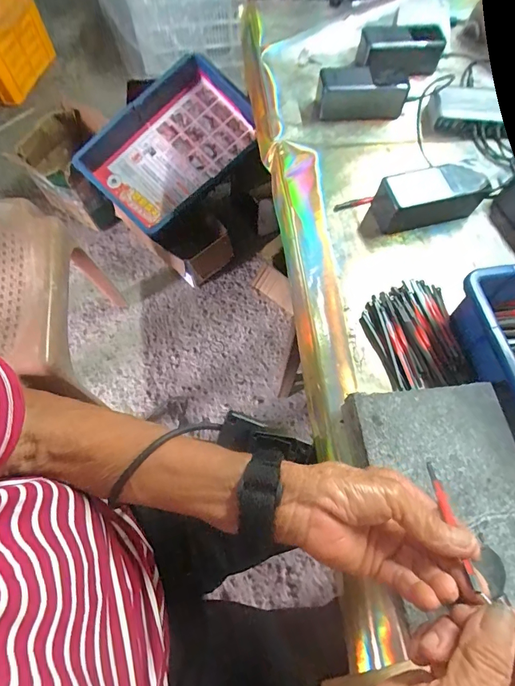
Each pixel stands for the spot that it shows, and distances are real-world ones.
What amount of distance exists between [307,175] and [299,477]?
0.428 m

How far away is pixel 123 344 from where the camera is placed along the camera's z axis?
1.006 m

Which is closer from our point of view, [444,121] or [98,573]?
[98,573]

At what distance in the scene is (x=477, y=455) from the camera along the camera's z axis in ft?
1.084

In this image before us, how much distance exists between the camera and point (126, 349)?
1003 mm

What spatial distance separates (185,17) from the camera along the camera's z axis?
116.4 cm

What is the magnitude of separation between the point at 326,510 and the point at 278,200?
1.457ft

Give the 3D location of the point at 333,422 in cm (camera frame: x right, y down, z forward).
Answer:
(8.3, 8.7, 41.2)

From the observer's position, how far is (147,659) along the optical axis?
268 millimetres

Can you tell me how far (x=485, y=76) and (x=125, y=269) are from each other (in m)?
0.914

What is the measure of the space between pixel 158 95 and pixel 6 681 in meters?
1.086

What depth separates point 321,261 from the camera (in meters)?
0.476

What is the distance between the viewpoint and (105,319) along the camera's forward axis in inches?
40.41

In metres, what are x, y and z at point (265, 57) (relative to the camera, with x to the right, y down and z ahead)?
(0.014, -0.470, 0.618)

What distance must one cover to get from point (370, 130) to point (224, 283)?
0.591 m

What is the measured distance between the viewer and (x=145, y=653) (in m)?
0.268

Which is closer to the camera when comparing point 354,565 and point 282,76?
point 354,565

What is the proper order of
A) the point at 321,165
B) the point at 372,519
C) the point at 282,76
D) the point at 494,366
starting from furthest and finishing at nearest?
the point at 282,76
the point at 321,165
the point at 494,366
the point at 372,519

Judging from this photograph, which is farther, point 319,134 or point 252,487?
point 319,134

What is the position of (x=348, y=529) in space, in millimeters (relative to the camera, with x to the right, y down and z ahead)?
(56, 114, 229)

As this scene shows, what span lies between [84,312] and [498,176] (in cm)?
97.2

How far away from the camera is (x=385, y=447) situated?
333 millimetres

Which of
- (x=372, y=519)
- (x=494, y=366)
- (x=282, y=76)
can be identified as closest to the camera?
(x=372, y=519)
